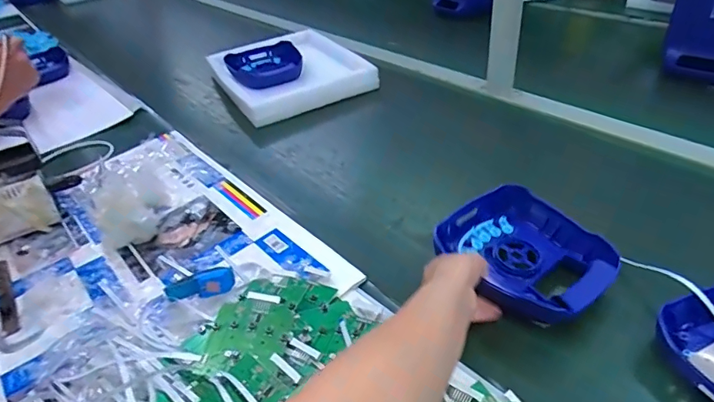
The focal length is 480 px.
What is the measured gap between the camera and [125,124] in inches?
39.87

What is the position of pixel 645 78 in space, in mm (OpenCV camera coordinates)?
(757, -322, 1255)

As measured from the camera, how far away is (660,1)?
1260mm

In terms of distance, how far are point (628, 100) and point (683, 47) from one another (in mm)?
226

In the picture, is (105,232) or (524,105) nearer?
(105,232)

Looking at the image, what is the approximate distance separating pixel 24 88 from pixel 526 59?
1292 millimetres

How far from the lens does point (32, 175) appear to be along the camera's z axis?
2.330 ft

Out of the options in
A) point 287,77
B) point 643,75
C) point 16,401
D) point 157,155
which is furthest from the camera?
point 643,75

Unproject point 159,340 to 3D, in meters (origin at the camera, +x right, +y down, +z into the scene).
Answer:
(-0.212, 0.149, 0.513)

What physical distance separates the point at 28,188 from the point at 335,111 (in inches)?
22.02

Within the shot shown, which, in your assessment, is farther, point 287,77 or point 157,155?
point 287,77

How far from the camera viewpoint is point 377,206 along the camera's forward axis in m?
0.710

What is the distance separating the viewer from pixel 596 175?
79.8cm

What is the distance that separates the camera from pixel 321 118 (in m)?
0.985

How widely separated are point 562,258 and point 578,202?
10.81 inches

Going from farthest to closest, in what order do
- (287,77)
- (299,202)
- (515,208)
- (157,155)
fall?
(287,77), (157,155), (299,202), (515,208)

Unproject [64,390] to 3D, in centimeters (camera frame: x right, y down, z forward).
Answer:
(-30.6, 19.7, 49.9)

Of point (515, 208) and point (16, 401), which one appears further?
point (515, 208)

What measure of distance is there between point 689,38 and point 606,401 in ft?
2.644

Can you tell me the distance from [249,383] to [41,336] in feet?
1.071

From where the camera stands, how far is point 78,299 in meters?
0.609

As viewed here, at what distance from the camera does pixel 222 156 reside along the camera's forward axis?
86.9 cm

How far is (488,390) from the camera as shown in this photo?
1.434 feet
